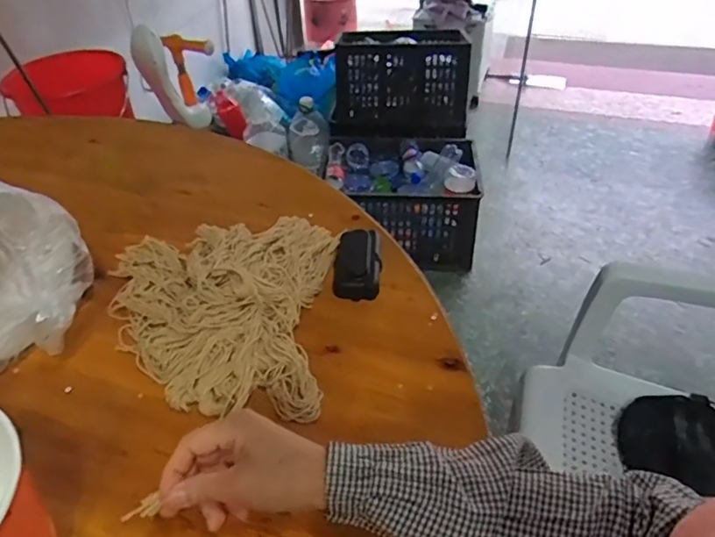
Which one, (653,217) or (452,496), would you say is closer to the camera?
(452,496)

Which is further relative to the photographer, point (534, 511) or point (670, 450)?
point (670, 450)

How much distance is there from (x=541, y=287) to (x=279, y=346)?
53.20 inches

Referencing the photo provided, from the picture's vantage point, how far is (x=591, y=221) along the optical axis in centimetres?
199.6

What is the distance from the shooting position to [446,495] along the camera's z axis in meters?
0.37

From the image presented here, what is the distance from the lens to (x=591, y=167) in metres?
2.23

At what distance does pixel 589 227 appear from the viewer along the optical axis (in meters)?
1.97

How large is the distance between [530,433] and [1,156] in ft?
3.08

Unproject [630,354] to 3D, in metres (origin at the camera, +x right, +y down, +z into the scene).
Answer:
(0.729, 0.228, 1.492)

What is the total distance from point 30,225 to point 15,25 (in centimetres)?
164.8

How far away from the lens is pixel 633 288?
87.3 centimetres

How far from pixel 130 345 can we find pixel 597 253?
5.352 feet

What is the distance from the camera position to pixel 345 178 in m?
1.75

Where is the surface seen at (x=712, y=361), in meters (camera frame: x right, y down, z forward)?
(0.946, 0.248, 1.488)

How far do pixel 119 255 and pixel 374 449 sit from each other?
0.42 m

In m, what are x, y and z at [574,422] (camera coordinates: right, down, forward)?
(0.349, 0.247, 0.898)

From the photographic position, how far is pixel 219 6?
2.52m

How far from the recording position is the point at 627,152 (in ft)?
7.64

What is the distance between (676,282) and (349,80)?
4.091 ft

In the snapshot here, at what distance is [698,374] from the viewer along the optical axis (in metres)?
1.47

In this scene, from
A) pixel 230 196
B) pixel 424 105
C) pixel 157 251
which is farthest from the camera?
pixel 424 105

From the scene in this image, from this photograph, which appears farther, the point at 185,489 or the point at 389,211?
the point at 389,211

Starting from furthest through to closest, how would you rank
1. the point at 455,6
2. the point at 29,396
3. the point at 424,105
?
the point at 455,6, the point at 424,105, the point at 29,396
